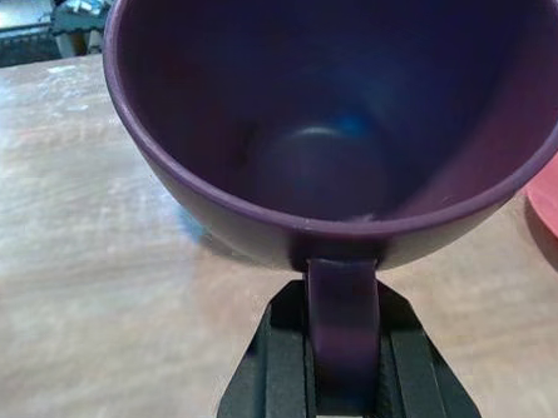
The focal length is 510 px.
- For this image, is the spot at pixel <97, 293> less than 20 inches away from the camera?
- yes
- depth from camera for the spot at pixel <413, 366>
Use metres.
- Seen from the camera, the spot at pixel <413, 366> lies at a depth of 0.076 metres.
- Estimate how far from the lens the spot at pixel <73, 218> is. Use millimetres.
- The spot at pixel <73, 218> appears at a camera distance of 302 millimetres.
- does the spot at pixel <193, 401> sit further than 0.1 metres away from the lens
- yes
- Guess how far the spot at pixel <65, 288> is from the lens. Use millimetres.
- The spot at pixel <65, 288> lies at roughly 251 millimetres from the camera.
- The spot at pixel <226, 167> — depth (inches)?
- In this image, the depth of the spot at pixel <226, 167> is roughly 5.6 inches.
